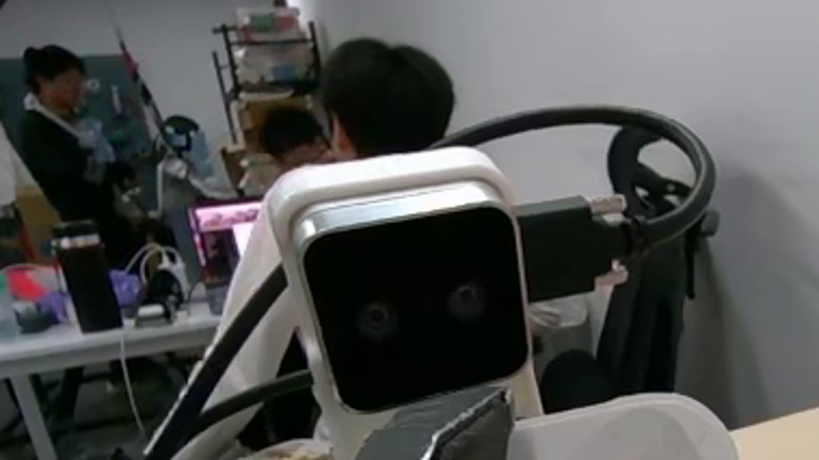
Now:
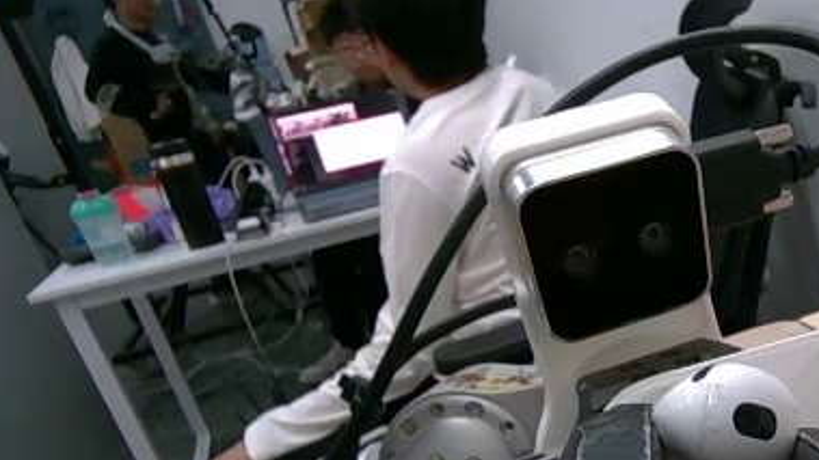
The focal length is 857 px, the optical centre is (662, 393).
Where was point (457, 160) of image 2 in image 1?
hidden
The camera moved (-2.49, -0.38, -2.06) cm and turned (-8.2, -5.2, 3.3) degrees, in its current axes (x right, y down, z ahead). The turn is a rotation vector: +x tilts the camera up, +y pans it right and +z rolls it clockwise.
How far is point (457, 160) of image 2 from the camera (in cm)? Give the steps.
Match in image 1: hidden, so can't triangulate
Depth ≈ 109.3 cm
